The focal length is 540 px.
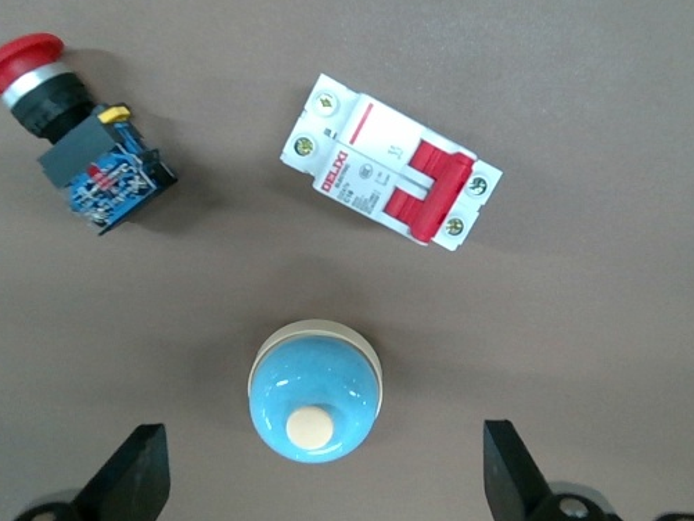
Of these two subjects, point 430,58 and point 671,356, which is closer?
point 430,58

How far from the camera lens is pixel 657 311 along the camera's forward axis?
0.828 feet

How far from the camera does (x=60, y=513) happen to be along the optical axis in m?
0.110

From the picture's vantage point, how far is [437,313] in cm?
25.7

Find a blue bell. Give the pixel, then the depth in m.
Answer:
(316, 392), 0.232 m

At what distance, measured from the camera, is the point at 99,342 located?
0.869ft

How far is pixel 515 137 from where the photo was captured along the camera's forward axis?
0.766ft

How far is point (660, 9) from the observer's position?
0.712 ft

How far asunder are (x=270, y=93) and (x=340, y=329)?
112mm

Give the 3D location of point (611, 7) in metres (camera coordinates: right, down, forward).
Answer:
(0.112, -0.107, 0.218)

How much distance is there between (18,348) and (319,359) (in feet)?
0.499

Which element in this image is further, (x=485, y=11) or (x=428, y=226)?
(x=485, y=11)

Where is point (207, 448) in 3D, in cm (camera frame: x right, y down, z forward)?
(-7.1, 9.6, 27.9)

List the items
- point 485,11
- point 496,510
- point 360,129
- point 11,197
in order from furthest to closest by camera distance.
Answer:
point 11,197 → point 485,11 → point 360,129 → point 496,510

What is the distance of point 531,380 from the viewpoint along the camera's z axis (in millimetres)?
264

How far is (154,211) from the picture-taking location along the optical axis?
247 mm

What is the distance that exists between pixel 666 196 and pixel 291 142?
0.172 metres

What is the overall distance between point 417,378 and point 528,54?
0.520 ft
